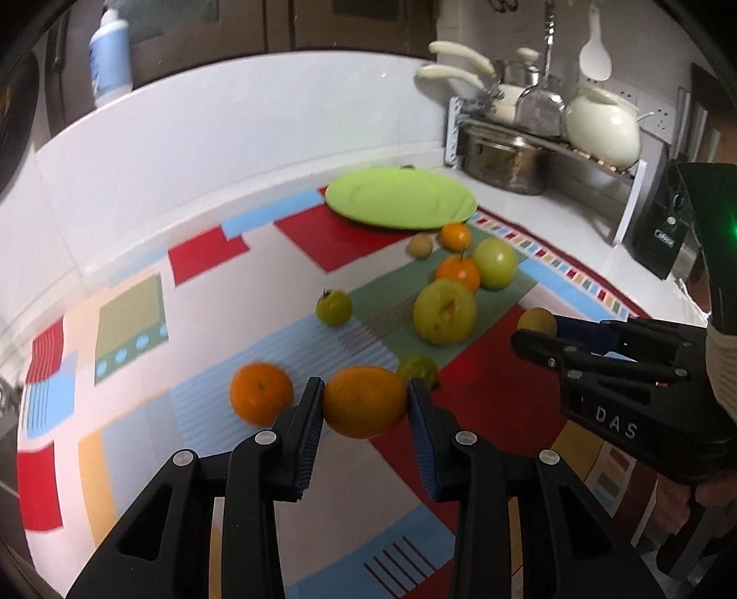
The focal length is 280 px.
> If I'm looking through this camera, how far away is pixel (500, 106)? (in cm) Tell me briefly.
Its depth is about 38.7 cm.
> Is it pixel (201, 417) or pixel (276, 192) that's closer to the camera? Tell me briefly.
Pixel (201, 417) is closest.
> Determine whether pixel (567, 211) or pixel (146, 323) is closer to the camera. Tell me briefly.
It looks like pixel (146, 323) is nearer.
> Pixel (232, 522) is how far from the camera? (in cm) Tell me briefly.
Around 4.2 cm.
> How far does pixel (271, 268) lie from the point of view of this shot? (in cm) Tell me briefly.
Approximately 29.4 cm.
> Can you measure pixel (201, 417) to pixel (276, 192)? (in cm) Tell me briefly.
Just about 33.5 cm.
